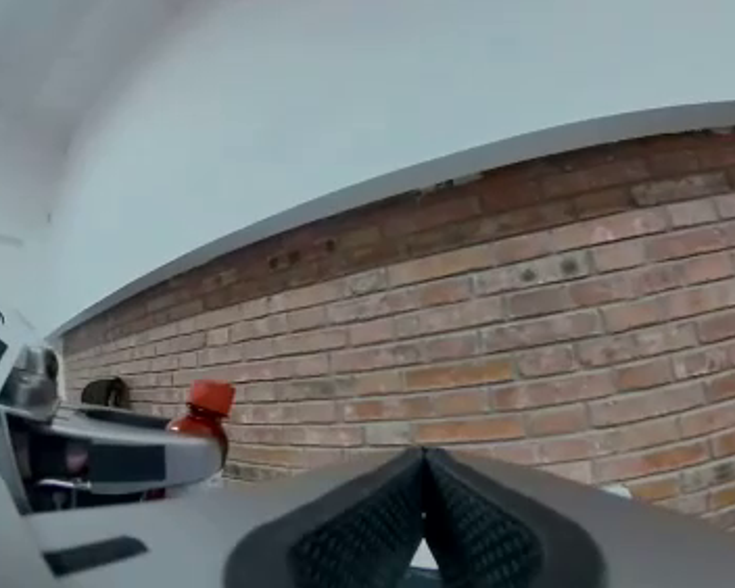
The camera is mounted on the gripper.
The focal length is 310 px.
Operator: depth of point (441, 236)
Report lengths in centimetres.
Robot: 66.5cm
Operator: depth of point (548, 186)
Report lengths in centimetres.
Robot: 56.5cm
Operator: depth of point (176, 49)
Report lengths in centimetres.
Robot: 121.6cm
Operator: depth of point (694, 305)
Report lengths in centimetres.
Robot: 40.5cm
